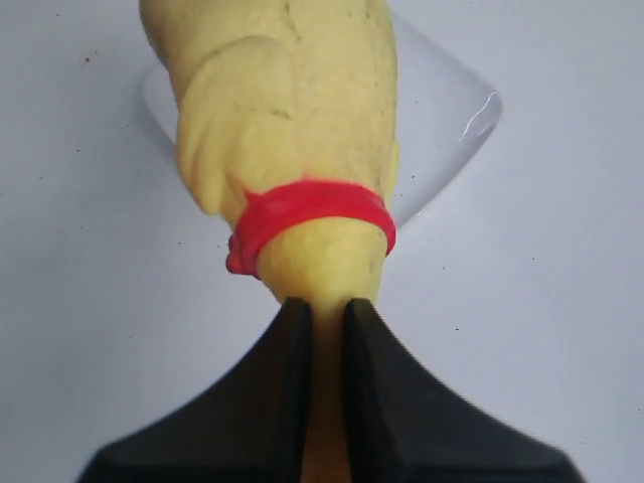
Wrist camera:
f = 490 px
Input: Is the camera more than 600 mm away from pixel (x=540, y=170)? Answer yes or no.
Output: No.
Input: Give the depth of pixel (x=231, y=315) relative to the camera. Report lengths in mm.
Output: 351
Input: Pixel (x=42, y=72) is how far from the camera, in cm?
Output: 41.5
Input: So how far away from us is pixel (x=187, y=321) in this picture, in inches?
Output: 13.7
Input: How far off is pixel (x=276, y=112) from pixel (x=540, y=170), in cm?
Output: 34.1
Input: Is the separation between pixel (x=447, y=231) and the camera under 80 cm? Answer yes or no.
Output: Yes.
